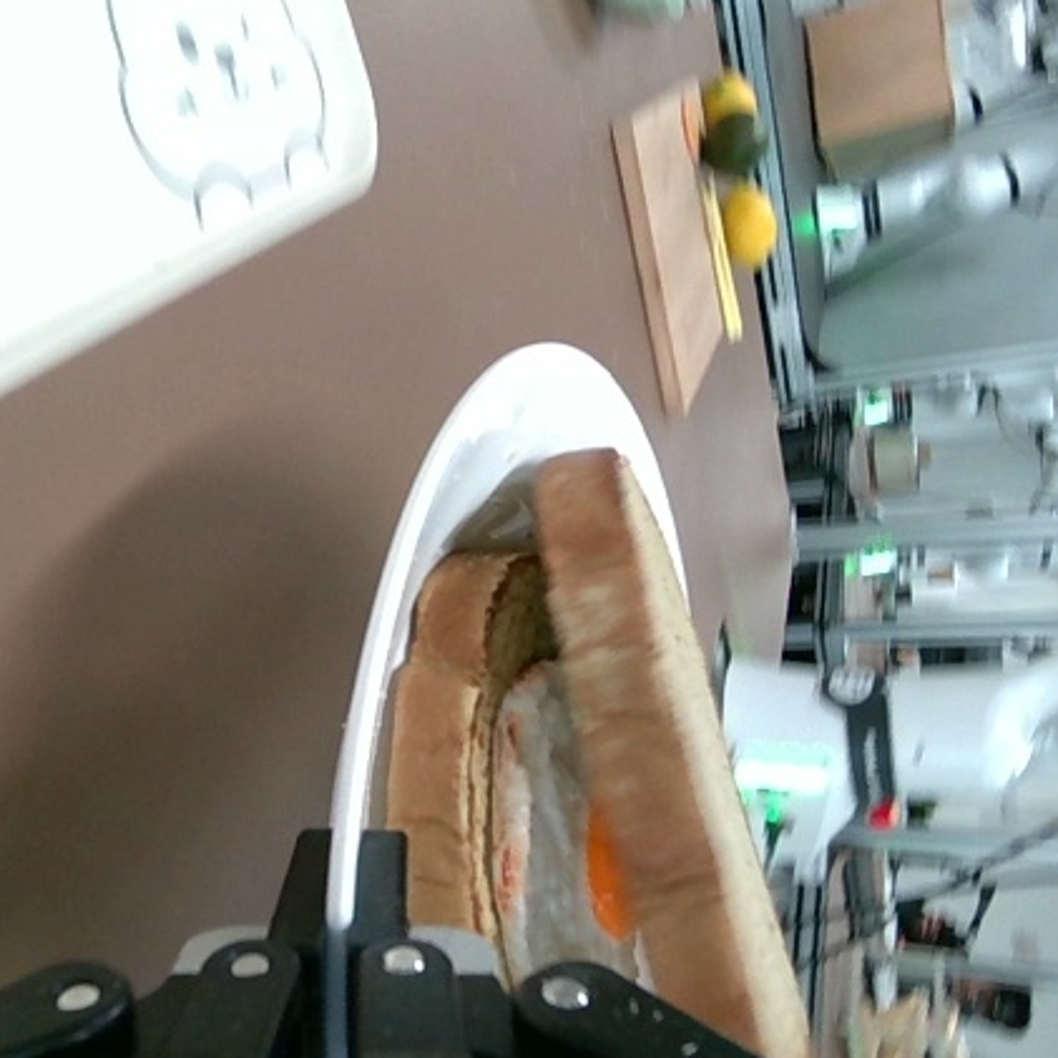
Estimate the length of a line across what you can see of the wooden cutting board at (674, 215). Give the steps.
Real size ≈ 24.4 cm
Edge pixels: (653, 100), (703, 375)
Apparent size = √((703 − 653)² + (375 − 100)²) = 280 px
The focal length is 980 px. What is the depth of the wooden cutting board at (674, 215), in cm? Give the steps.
Depth = focal length × real size ÷ apparent size = 980 × 24.4 ÷ 280 = 85.4 cm
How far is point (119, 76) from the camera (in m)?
0.269
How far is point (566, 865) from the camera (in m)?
0.190
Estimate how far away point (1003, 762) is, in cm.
78.6
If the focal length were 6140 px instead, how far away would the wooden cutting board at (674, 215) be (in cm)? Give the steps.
Depth = focal length × real size ÷ apparent size = 6140 × 24.4 ÷ 280 = 535.1 cm
